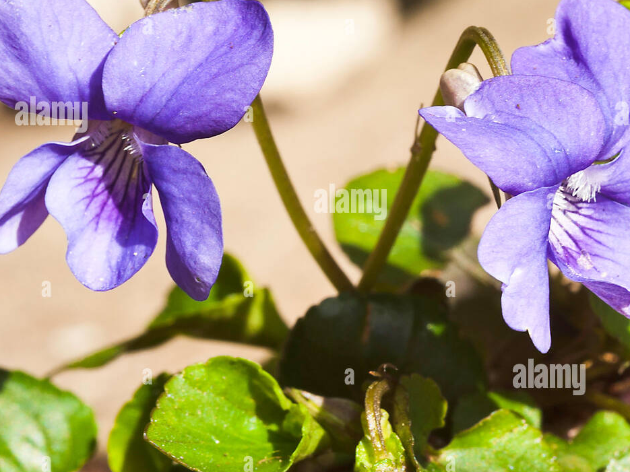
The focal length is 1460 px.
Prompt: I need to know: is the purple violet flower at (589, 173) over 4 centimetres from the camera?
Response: yes

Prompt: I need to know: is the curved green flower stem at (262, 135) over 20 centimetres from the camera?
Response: no

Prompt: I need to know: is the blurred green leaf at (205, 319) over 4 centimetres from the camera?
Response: yes

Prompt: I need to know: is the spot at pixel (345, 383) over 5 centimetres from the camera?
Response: yes

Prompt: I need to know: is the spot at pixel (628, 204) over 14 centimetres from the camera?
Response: no

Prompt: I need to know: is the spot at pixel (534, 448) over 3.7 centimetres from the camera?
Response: yes

